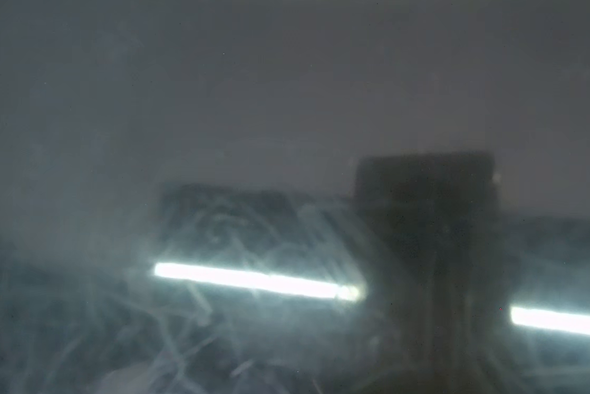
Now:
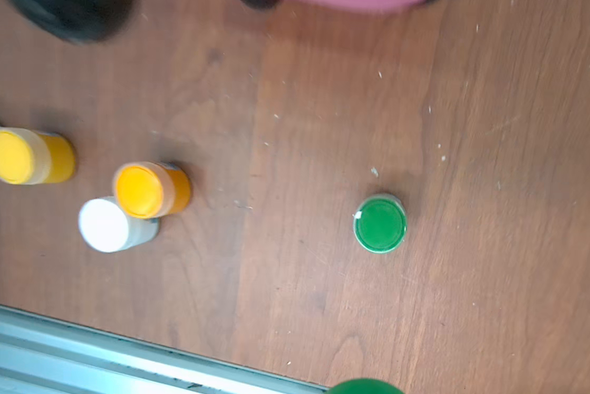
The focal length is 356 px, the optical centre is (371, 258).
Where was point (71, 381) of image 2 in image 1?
out of view
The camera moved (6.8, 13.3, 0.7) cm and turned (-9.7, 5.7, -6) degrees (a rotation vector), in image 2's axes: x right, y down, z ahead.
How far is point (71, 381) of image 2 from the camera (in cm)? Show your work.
Same point in image 1: out of view, so can't triangulate
Depth by eye ≈ 29.6 cm
